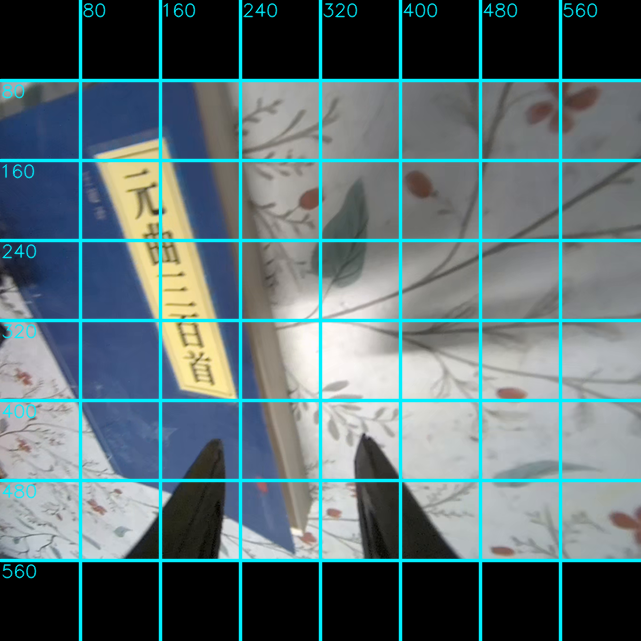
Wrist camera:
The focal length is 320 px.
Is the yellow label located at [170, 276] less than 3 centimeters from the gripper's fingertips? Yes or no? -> no
